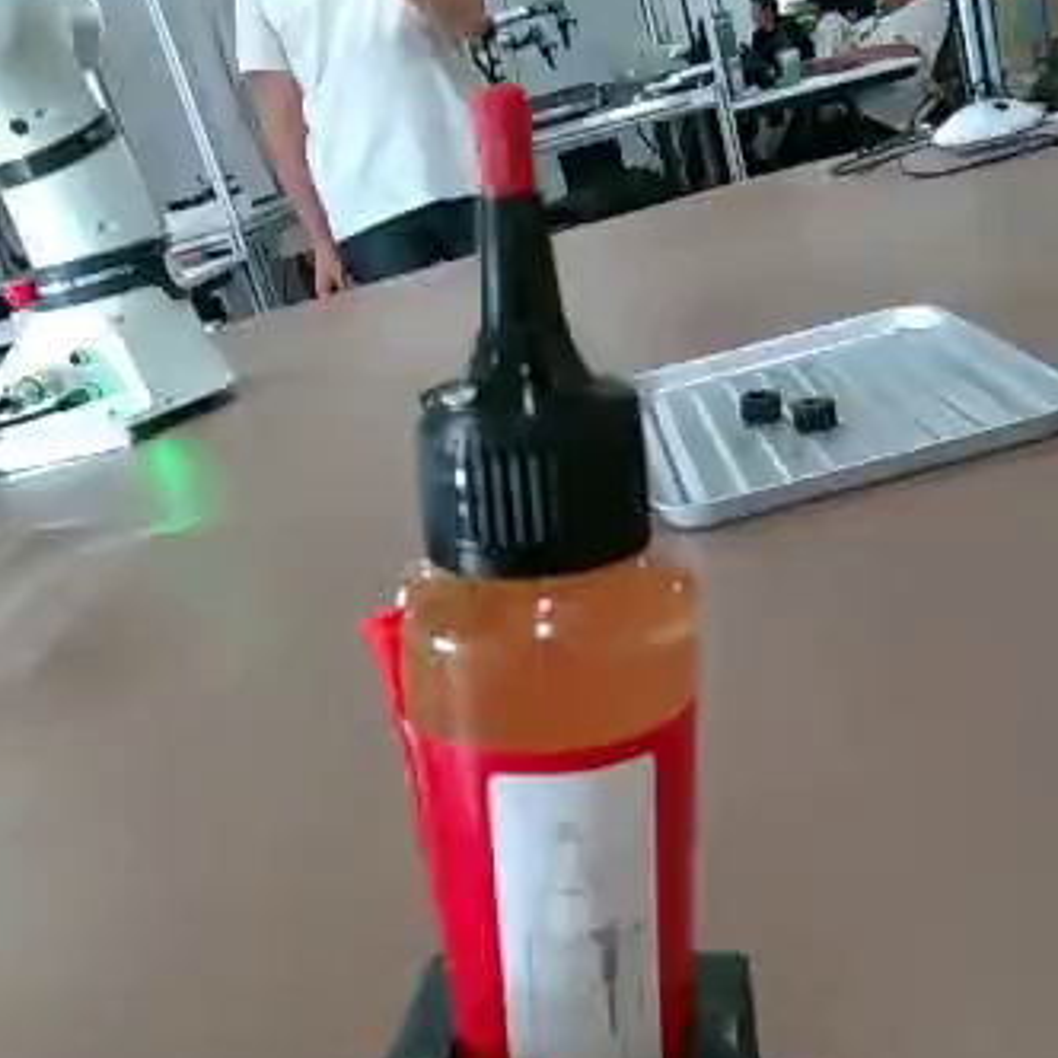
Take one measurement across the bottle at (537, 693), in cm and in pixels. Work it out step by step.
Real size ≈ 2.9 cm
Endpoints: (396, 693), (696, 693)
Apparent size = 696 − 396 = 300 px
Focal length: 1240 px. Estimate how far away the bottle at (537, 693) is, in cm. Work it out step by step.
Depth = focal length × real size / apparent size = 1240 × 2.9 / 300 = 12.0 cm
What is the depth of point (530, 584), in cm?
11.3
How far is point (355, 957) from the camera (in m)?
0.312
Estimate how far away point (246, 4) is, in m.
2.348
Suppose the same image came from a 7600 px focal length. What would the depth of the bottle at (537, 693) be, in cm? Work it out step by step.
Depth = focal length × real size / apparent size = 7600 × 2.9 / 300 = 73.5 cm
